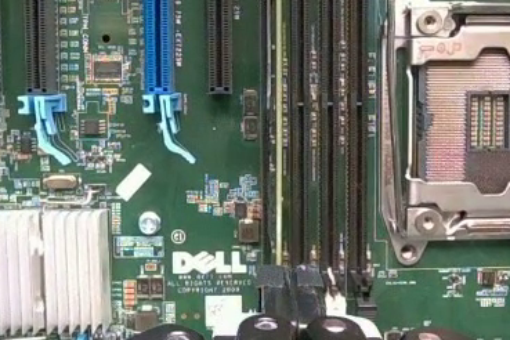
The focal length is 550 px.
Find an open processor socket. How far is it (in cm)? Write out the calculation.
Pixel: (491, 116)
Endpoints: (484, 4), (488, 238)
Span in pixels = √((488 − 484)² + (238 − 4)²) = 234 px
True span ≈ 8.3 cm
Depth = focal length × true span / span in pixels = 550 × 8.3 / 234 = 19.5 cm
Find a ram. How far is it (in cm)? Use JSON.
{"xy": [281, 51], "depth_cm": 17.4}
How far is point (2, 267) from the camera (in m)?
0.185
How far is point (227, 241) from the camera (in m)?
0.197
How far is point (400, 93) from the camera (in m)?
0.195
